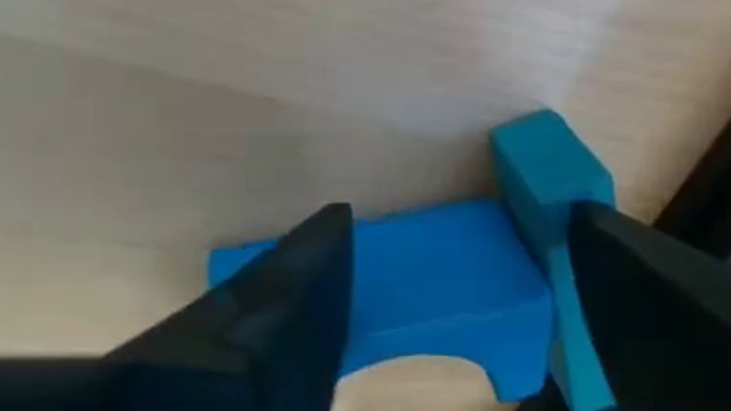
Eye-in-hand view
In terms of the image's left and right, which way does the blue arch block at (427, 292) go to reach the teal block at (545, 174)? right
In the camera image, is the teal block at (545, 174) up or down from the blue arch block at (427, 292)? up
